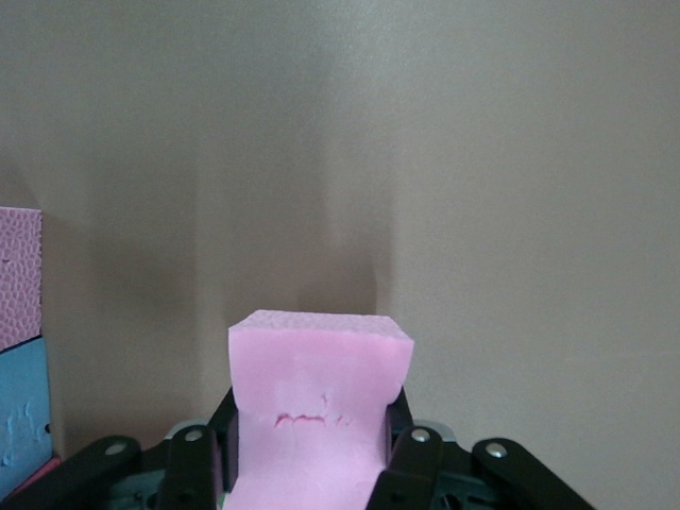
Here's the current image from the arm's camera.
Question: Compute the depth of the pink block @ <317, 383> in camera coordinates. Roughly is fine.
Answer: 5 inches.

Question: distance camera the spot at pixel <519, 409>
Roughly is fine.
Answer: Estimated at 9 inches.

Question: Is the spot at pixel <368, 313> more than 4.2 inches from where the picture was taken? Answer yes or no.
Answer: Yes.

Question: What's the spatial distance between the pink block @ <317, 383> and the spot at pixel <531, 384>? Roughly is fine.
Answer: ~5 inches

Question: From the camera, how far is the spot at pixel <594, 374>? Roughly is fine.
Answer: That's 9 inches.

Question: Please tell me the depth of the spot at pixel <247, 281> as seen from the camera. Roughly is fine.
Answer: The camera is 8 inches from the spot at pixel <247, 281>.

